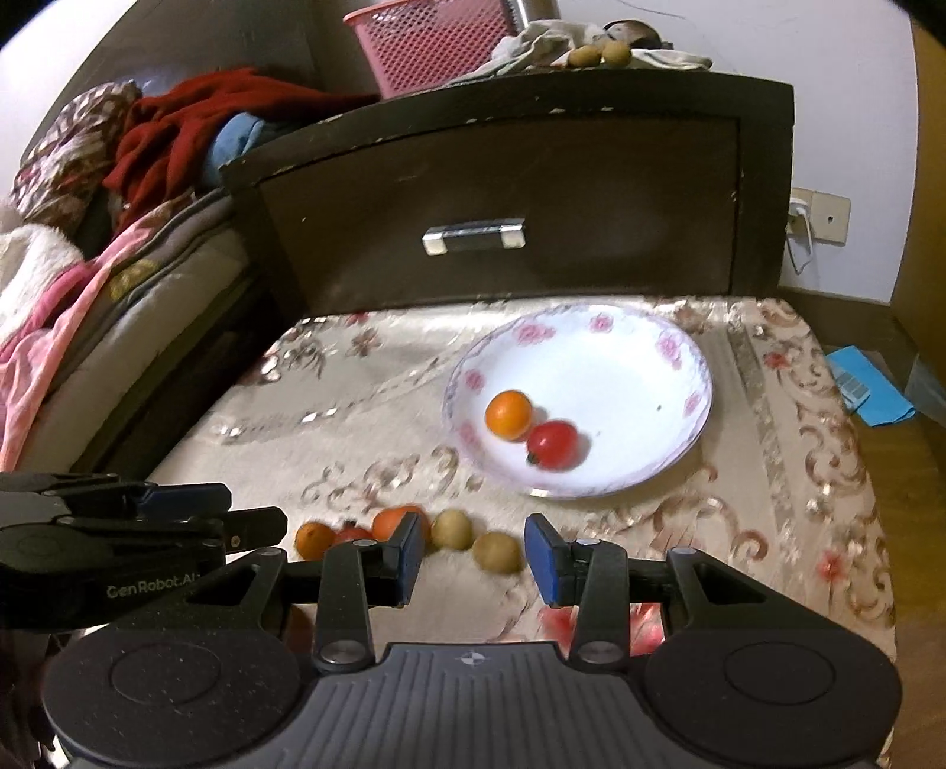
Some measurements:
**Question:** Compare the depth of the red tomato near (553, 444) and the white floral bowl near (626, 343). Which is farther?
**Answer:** the white floral bowl

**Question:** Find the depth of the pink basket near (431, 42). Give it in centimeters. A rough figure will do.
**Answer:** roughly 38 centimeters

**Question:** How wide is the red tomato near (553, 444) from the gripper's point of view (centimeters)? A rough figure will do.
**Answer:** roughly 3 centimeters

